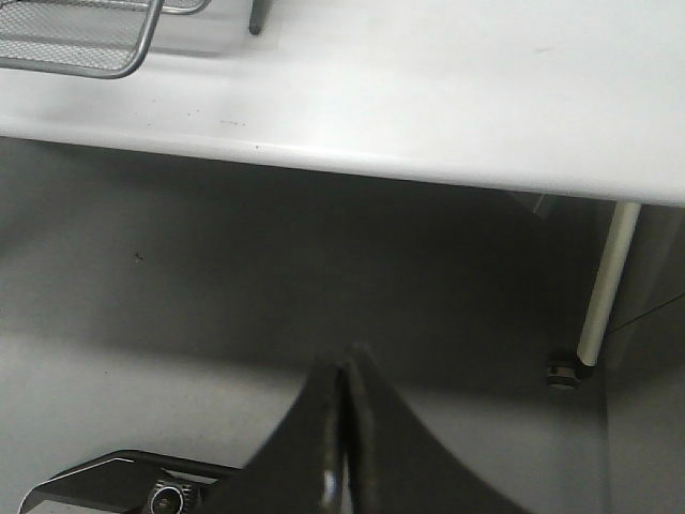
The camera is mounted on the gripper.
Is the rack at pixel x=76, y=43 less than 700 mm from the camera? yes
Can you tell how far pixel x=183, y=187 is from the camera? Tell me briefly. Depth: 1233 mm.
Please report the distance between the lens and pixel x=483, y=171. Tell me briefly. Approximately 405 mm.
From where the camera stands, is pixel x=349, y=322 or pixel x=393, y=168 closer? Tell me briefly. Pixel x=393, y=168.
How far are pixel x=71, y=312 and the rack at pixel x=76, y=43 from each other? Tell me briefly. 827 mm
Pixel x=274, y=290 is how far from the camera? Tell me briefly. Estimated at 1140 mm.
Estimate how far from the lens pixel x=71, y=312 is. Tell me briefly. Its depth is about 1141 mm.
